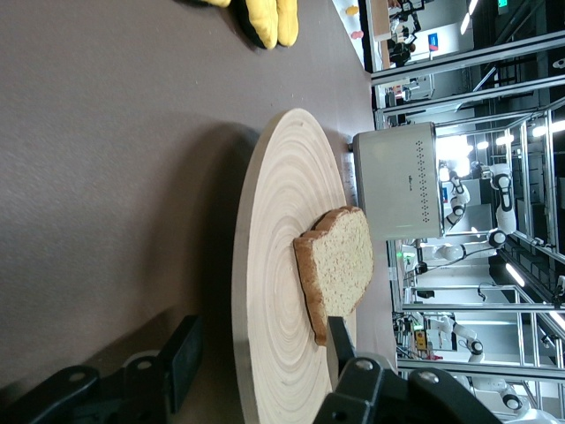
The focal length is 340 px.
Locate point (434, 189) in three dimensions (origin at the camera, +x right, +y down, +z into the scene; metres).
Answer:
(0.304, -0.054, 0.694)

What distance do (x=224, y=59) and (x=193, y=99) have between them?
0.062 meters

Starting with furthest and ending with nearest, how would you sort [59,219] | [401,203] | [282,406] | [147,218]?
[401,203] > [282,406] > [147,218] > [59,219]

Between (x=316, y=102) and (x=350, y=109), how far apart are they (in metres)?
0.366

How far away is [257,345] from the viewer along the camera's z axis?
199mm

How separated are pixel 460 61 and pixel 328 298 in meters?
1.218

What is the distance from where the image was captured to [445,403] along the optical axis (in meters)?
0.094

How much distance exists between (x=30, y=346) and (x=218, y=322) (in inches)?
4.42

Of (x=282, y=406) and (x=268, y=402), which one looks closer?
(x=268, y=402)

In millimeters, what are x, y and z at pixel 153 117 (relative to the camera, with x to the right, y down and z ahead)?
(-68, -51, 176)

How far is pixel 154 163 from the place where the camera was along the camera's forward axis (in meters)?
0.174

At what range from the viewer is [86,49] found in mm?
141

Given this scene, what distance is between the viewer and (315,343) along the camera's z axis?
34.7cm

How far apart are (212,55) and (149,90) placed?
0.081m

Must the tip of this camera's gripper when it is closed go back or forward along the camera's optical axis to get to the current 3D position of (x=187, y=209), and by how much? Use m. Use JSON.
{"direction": "forward", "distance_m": 0.031}

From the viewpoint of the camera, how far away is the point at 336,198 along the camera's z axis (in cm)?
40.5

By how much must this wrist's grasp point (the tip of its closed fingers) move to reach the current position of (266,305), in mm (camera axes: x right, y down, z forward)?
(-4, 2, 84)

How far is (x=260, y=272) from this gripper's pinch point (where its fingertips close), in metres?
0.076

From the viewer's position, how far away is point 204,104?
0.729 ft

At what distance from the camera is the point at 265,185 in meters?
0.231

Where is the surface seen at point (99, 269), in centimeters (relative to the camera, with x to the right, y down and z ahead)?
(-7.5, 2.2, 13.8)

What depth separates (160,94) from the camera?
0.183 meters

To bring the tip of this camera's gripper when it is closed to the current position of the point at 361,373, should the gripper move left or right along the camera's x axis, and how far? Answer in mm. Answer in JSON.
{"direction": "right", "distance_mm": 35}

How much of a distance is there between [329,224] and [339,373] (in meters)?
0.242

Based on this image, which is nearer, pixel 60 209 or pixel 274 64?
pixel 60 209

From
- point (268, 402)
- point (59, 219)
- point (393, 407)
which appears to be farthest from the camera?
point (268, 402)
